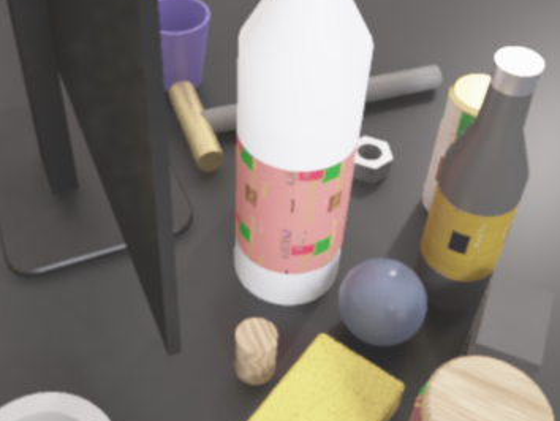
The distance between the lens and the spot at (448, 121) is 66.1 cm.
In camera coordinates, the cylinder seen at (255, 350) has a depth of 58.2 cm.
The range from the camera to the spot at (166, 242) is 39.4 cm.
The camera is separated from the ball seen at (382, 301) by 59.7 cm.
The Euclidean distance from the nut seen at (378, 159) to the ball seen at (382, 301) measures 21.5 cm.
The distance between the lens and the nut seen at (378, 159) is 77.7 cm.
